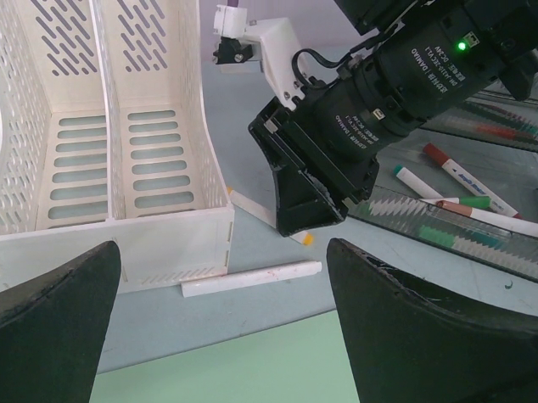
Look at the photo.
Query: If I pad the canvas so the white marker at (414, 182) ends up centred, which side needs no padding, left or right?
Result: left
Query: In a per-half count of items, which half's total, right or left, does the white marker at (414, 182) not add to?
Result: left
